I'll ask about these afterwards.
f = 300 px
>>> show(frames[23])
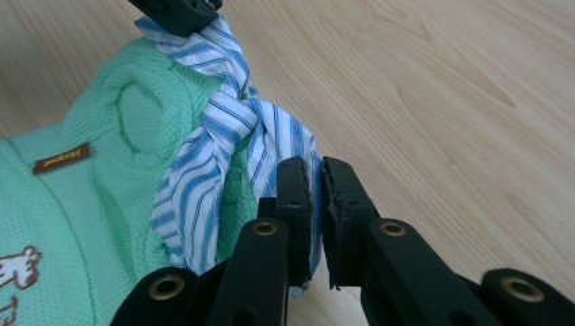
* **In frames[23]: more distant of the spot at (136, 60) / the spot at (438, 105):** the spot at (438, 105)
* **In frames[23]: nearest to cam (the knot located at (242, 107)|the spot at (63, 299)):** the knot located at (242, 107)
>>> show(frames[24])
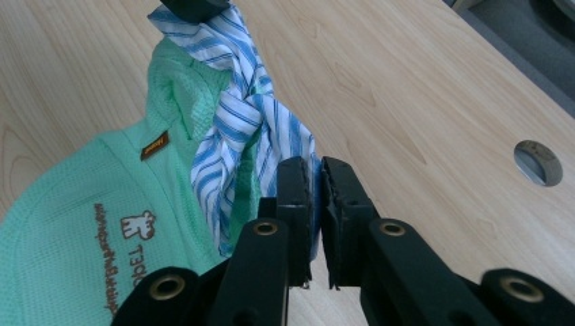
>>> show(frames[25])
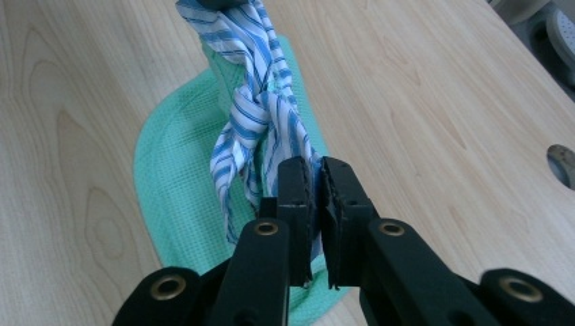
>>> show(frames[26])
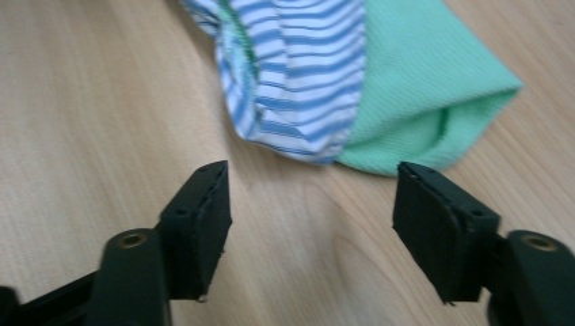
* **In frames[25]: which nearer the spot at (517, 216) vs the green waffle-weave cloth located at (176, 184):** the green waffle-weave cloth located at (176, 184)
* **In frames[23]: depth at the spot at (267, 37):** 8.3 inches
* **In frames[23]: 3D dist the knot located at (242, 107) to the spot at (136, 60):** 3.0 inches
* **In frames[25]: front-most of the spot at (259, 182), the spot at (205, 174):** the spot at (259, 182)
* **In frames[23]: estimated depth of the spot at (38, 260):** 5.6 inches
